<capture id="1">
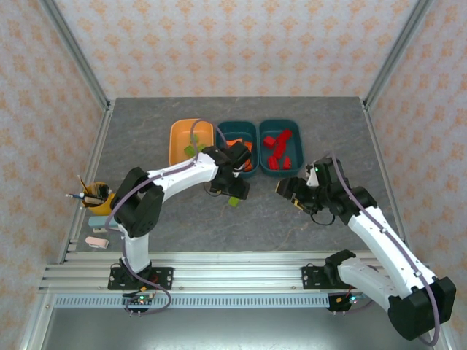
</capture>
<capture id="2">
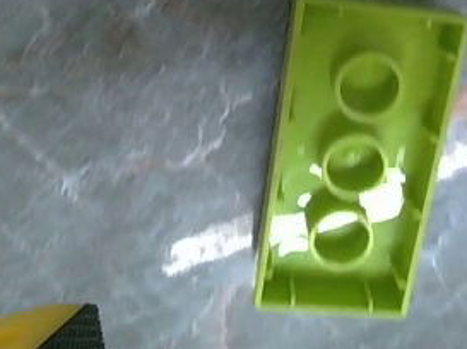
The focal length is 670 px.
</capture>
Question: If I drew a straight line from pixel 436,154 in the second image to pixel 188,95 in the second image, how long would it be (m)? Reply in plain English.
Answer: Just about 0.050 m.

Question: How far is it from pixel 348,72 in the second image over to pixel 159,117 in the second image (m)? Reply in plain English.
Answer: approx 0.039 m

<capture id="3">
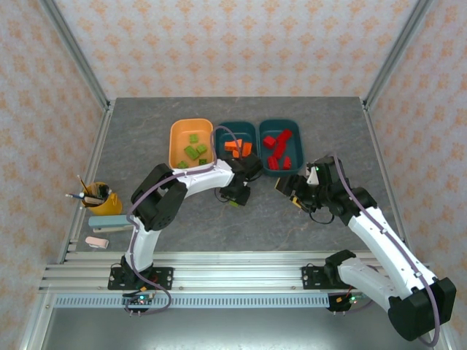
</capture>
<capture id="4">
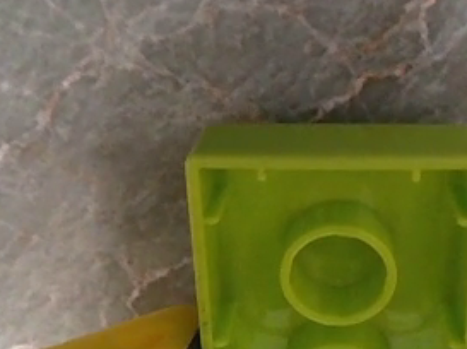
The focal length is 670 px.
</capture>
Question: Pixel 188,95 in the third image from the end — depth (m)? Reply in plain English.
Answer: 0.135 m from the camera.

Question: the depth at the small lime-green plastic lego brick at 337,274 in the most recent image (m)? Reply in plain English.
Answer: 0.081 m or so.

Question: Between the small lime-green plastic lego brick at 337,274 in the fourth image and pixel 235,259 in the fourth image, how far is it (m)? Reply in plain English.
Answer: Looks like 0.012 m.

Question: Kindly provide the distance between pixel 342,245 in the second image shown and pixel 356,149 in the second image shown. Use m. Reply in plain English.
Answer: roughly 0.021 m

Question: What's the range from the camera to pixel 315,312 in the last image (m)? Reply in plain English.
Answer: Depth: 0.079 m.

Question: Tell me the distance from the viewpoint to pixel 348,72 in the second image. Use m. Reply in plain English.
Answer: It's roughly 0.123 m from the lens.

